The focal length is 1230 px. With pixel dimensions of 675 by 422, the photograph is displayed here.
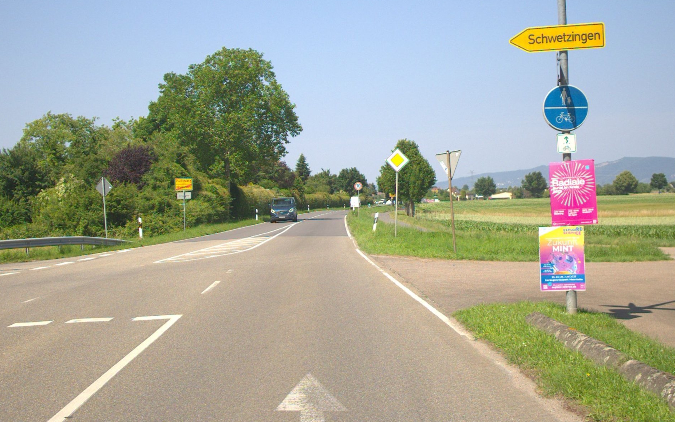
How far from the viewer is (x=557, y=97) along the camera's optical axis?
16003mm

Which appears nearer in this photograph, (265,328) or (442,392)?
(442,392)

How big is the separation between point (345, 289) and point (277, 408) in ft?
36.7

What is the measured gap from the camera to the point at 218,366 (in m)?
11.0

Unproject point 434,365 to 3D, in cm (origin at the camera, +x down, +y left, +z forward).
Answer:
(136, -87, 1092)

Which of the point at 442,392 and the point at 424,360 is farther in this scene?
the point at 424,360

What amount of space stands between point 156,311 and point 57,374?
20.0 ft

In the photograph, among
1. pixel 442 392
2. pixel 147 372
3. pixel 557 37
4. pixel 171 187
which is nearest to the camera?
pixel 442 392

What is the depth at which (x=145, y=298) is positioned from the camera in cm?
1916

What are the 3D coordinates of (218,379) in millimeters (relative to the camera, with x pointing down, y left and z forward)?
(1397, 995, 10215)

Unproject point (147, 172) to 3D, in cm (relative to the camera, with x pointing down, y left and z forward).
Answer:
(-249, 1234, 7957)

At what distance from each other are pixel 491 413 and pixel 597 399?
2.71 feet

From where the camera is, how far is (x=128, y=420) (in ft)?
27.8

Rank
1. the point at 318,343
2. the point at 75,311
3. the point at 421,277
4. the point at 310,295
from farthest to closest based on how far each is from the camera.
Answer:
the point at 421,277 → the point at 310,295 → the point at 75,311 → the point at 318,343

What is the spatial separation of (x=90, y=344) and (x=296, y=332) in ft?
7.43

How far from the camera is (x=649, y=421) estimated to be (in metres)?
7.82

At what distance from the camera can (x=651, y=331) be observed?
614 inches

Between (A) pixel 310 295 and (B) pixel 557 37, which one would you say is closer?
(B) pixel 557 37

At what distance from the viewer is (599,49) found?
16003 millimetres

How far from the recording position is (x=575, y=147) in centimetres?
1613

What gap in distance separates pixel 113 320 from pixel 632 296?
8.78 meters

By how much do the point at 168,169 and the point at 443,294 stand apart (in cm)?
6232

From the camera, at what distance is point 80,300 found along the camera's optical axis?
19.4 m
